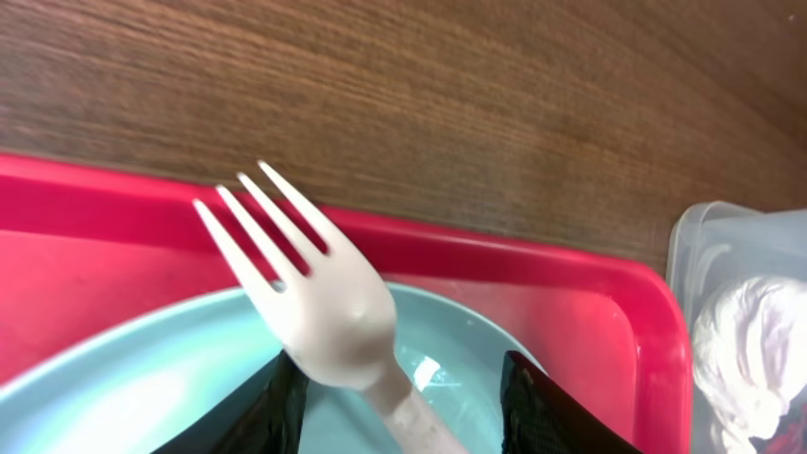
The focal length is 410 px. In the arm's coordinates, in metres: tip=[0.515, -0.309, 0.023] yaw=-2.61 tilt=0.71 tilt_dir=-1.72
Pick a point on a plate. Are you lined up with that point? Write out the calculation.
Plate: pixel (114, 399)
Spot straight below the gripper: (357, 350)
Error right in the picture ≈ -0.057 m
Error up in the picture ≈ -0.002 m
Picture right, in the arm's axes = (cos(yaw), sin(yaw)) = (cos(-2.61), sin(-2.61)) = (-0.862, -0.507)
Picture up, in the arm's axes = (-sin(yaw), cos(yaw)) = (0.507, -0.862)
Move = error right · picture right + error up · picture up = -0.057 · (-0.862, -0.507) + (-0.002) · (0.507, -0.862) = (0.048, 0.031) m
New position = tip + move = (0.515, -0.309) + (0.048, 0.031) = (0.563, -0.278) m
Distance to move = √(0.048² + 0.031²) = 0.057 m
Lined up (within 0.02 m)? 0.057 ≥ 0.02, so no
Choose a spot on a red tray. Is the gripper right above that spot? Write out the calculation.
Red tray: pixel (110, 254)
Spot straight below the gripper: (357, 350)
Error right in the picture ≈ -0.060 m
Error up in the picture ≈ 0.027 m
Picture right, in the arm's axes = (cos(yaw), sin(yaw)) = (cos(-2.61), sin(-2.61)) = (-0.862, -0.507)
Picture up, in the arm's axes = (-sin(yaw), cos(yaw)) = (0.507, -0.862)
Move = error right · picture right + error up · picture up = -0.060 · (-0.862, -0.507) + 0.027 · (0.507, -0.862) = (0.065, 0.007) m
New position = tip + move = (0.515, -0.309) + (0.065, 0.007) = (0.580, -0.302) m
Distance to move = √(0.065² + 0.007²) = 0.065 m
Lined up (within 0.02 m)? 0.065 ≥ 0.02, so no
